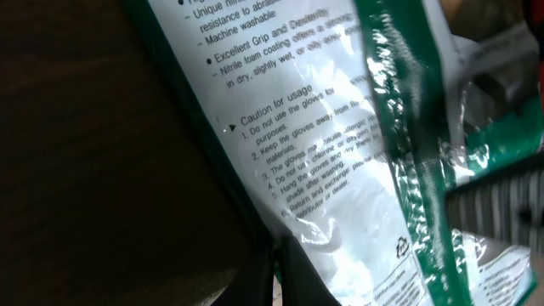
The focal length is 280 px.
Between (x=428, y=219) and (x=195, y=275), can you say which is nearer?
(x=195, y=275)

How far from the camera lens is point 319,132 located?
0.087 m

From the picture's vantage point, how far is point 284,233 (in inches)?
3.45

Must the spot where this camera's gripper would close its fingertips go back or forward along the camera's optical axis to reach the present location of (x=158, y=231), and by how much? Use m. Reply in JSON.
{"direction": "back", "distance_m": 0.017}

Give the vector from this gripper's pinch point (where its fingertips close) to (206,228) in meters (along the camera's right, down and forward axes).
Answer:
(-0.020, -0.011, -0.011)

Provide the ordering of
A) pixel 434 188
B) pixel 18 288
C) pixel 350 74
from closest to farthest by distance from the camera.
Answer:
1. pixel 18 288
2. pixel 350 74
3. pixel 434 188

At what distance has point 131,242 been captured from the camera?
76 mm

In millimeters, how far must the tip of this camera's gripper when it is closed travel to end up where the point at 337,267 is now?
24

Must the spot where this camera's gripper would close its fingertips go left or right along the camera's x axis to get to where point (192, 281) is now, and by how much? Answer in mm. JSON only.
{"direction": "left", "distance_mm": 24}

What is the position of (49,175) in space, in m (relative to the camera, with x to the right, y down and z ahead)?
(-0.055, 0.005, 0.066)

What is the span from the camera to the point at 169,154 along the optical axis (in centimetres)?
7.8

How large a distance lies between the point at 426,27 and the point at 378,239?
83 millimetres

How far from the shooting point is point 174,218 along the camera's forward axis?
8.0 centimetres

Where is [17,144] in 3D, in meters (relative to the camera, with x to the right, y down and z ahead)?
(-0.059, -0.002, 0.063)

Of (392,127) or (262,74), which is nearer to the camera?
(262,74)

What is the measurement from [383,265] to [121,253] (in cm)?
9.1

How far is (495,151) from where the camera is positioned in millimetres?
122

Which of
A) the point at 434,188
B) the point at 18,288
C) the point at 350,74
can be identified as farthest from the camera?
the point at 434,188

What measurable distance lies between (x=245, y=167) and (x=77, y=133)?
0.043 m

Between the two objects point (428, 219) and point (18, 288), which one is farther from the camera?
point (428, 219)

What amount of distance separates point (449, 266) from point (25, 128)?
160mm

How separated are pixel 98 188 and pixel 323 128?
0.066m

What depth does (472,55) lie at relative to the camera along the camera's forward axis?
11.7 cm

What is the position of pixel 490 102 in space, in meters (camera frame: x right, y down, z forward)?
(0.093, -0.022, 0.118)

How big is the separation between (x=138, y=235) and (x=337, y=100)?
0.236 ft

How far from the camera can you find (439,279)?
0.123 metres

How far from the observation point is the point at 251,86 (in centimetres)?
7.7
